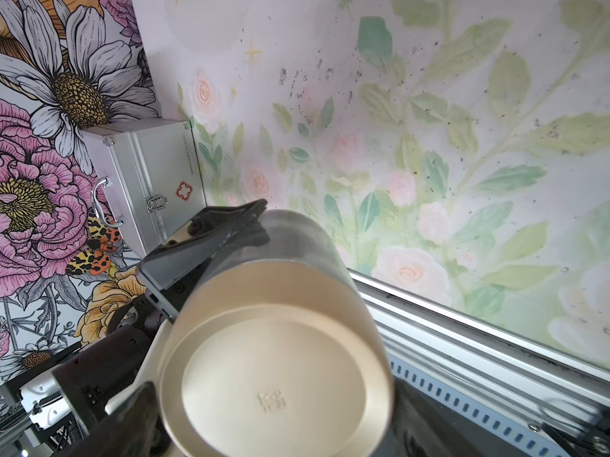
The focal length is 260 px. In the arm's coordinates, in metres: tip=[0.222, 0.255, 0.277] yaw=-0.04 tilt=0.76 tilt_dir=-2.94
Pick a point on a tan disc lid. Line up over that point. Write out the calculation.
Tan disc lid: pixel (276, 388)
Where the gripper would land: (274, 390)
Error right in the image ≈ 0.004 m
Error up in the image ≈ 0.013 m
Image right, in the arm's axes = (cos(yaw), sin(yaw)) = (cos(-0.04), sin(-0.04)) = (0.999, -0.040)
Image up, in the arm's axes = (-sin(yaw), cos(yaw)) = (0.040, 0.999)
Move = error right · image right + error up · image up = 0.004 · (0.999, -0.040) + 0.013 · (0.040, 0.999) = (0.005, 0.013) m
Goal = tip + move = (0.222, 0.255) + (0.005, 0.013) = (0.227, 0.268) m
Distance to move = √(0.005² + 0.013²) = 0.014 m
Lined up to begin with (within 0.02 m)? 0.014 < 0.02, so yes
